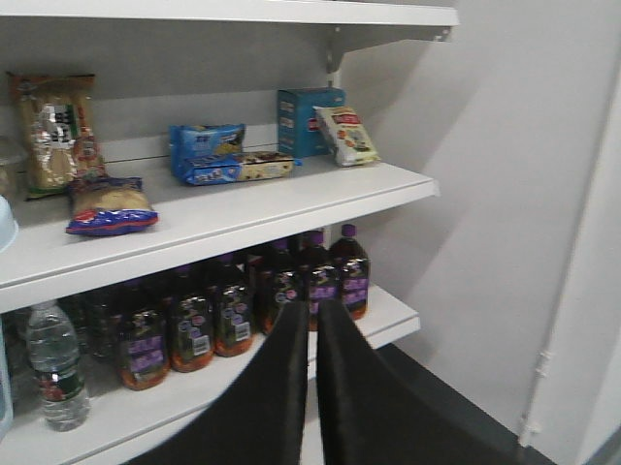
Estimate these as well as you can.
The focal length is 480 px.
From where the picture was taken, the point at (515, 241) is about 106.2 cm away.
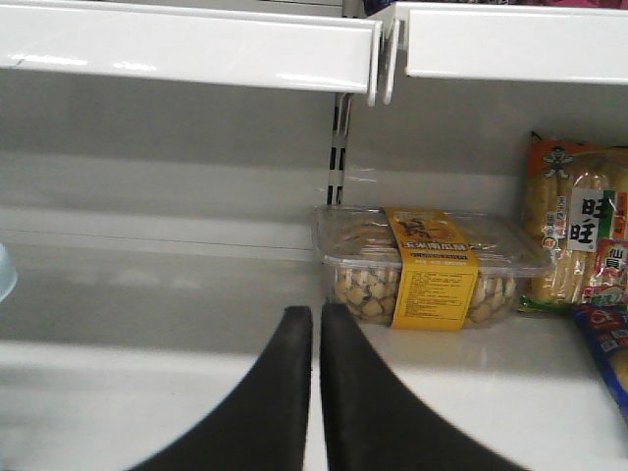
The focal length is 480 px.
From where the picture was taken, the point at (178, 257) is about 62.6 cm away.
